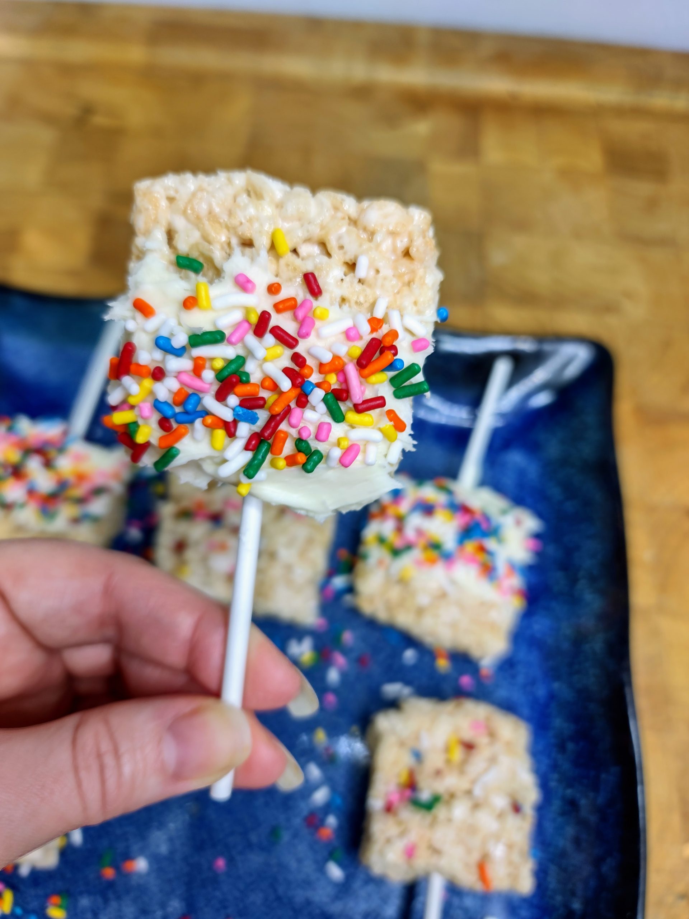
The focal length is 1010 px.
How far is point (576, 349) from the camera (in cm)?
30.8
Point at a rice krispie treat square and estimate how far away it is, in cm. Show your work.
Position in the image: (451, 795)
Edges: (420, 699), (481, 889)
Size in the image = √((481 - 420)² + (889 - 699)²) = 200 px
Real size ≈ 4.8 cm
Depth = focal length · real size / size in the image = 1010 · 4.8 / 200 = 24.2 cm
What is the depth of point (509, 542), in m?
0.282
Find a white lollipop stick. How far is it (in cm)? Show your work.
Position in the image: (241, 621)
Edges: (221, 801), (252, 497)
Size in the image = √((252 - 221)² + (801 - 497)²) = 306 px
Real size ≈ 6.2 cm
Depth = focal length · real size / size in the image = 1010 · 6.2 / 306 = 20.5 cm
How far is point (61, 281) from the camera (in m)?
0.335
